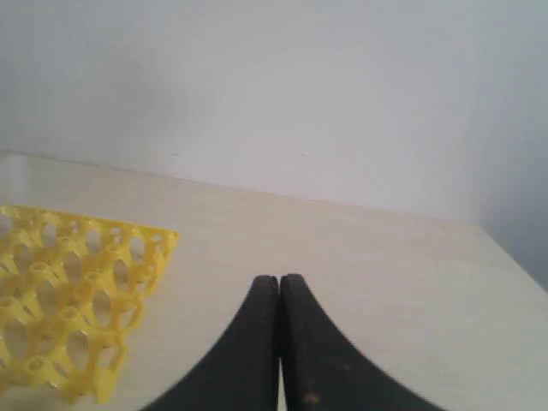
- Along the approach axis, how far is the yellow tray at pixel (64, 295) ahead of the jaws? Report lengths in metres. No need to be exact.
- To be level with the yellow tray at pixel (64, 295), the gripper must still advance 0.21 metres.
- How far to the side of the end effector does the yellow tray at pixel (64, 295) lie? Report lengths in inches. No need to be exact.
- To be in line with the yellow tray at pixel (64, 295), the fingertips should slide 7 inches left.
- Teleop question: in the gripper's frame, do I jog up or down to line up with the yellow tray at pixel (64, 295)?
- In the end effector's frame, pointing straight at the yellow tray at pixel (64, 295) requires the gripper to move down.
